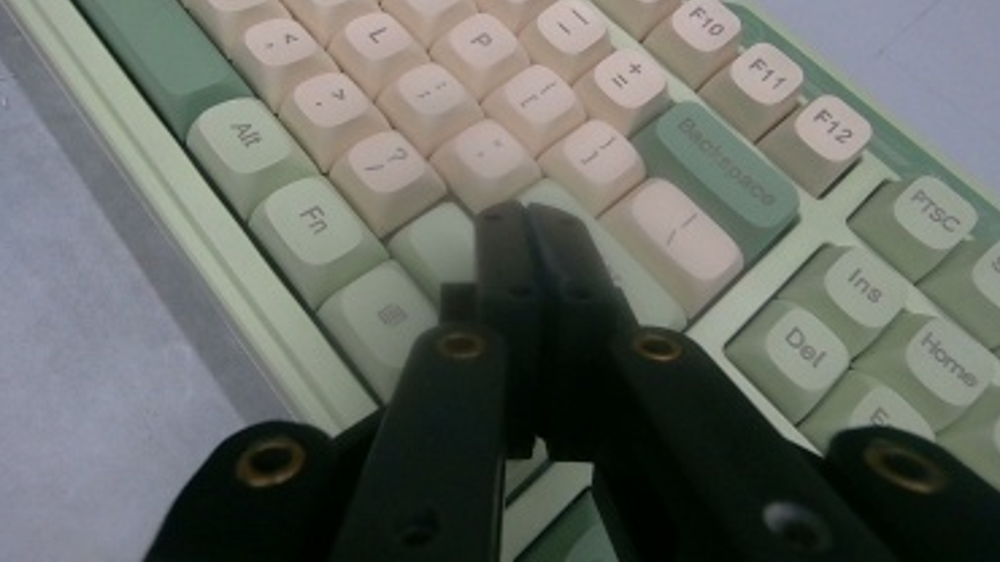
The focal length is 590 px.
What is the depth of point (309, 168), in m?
0.117
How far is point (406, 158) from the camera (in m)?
0.118
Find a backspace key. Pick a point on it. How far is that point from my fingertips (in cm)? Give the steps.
Where the fingertips would meet: pixel (520, 272), depth ≈ 11.2 cm
Backspace key: pixel (728, 166), depth ≈ 12.5 cm
Forward = object depth - fingertip depth = 12.5 - 11.2 = 1.3 cm
Right of the fingertips ≈ 4.5 cm
Down from the fingertips ≈ -2.2 cm
Distance = √(forward² + right² + down²) = √(1.3² + 4.5² + (-2.2)²) = 5.2 cm
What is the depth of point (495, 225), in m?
0.093
